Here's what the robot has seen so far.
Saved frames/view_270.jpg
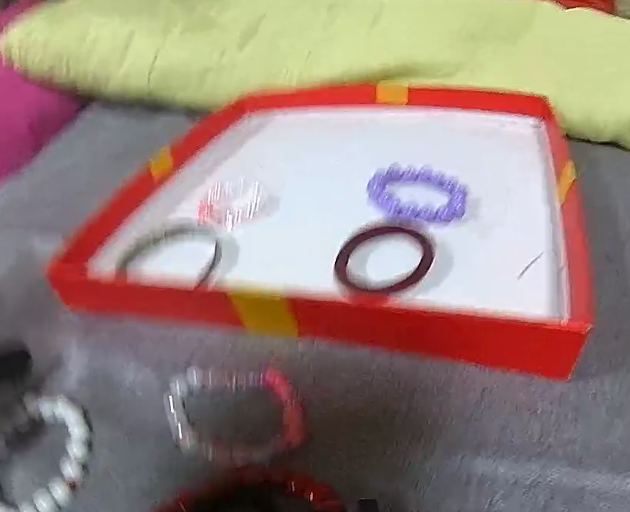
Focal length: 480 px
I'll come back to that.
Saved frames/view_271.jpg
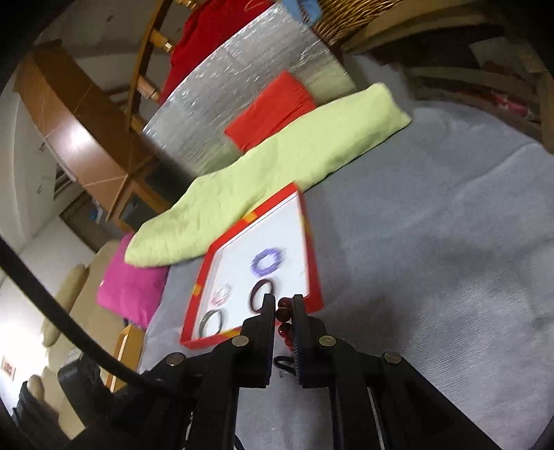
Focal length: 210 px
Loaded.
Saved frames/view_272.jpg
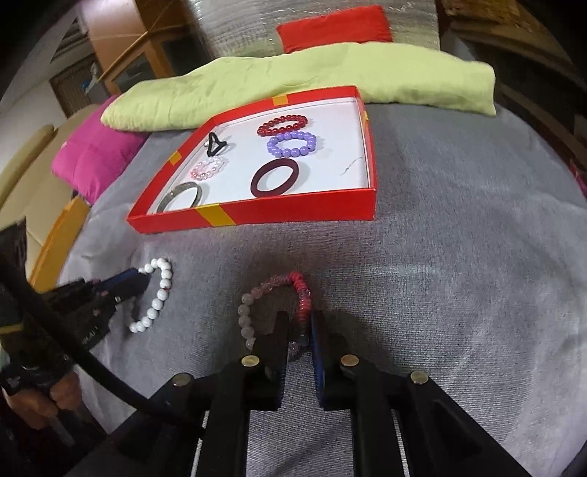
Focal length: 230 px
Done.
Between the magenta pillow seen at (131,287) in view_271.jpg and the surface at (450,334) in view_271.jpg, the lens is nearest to the surface at (450,334) in view_271.jpg.
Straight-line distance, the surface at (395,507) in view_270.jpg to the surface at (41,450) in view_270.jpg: 15cm.
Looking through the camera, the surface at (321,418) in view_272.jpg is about 10cm away.
